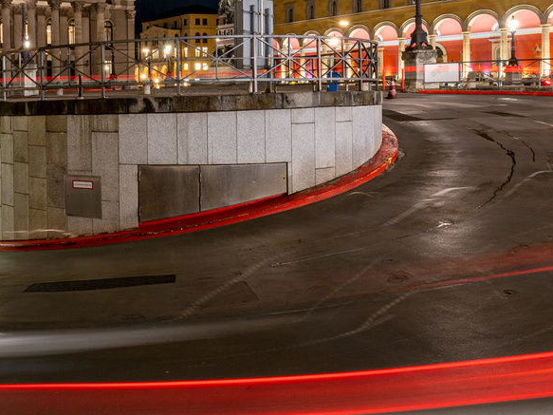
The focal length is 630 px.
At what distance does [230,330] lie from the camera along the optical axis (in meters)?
7.18

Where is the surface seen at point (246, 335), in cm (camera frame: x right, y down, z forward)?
(-39, 127, 699)

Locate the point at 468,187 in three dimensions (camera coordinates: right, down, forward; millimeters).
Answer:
(3188, -496, 12988)

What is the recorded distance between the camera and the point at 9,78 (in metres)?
20.0

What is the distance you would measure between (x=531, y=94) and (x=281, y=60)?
17.0 m

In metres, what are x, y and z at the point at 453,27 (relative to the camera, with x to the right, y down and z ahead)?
(15.61, -17.14, 64.03)

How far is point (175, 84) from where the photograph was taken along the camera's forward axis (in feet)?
45.1

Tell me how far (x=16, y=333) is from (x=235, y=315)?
8.17 ft

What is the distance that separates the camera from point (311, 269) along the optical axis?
9160 mm

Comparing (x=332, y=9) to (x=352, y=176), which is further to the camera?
(x=332, y=9)

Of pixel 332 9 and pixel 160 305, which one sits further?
pixel 332 9

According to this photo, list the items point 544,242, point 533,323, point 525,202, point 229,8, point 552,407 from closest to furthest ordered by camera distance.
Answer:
point 552,407
point 533,323
point 544,242
point 525,202
point 229,8

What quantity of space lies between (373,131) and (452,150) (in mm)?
1931

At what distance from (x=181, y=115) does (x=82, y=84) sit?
112 inches

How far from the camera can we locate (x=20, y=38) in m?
68.0

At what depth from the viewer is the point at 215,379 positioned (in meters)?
5.98

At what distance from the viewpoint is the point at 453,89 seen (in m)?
34.0

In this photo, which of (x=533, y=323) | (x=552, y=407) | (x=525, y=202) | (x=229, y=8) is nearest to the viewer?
(x=552, y=407)

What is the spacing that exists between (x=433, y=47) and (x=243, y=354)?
4045 cm

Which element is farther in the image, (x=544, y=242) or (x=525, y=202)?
(x=525, y=202)

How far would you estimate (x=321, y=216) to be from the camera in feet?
38.4

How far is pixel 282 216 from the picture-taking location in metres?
11.9

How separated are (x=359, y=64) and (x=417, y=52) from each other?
17.8 metres
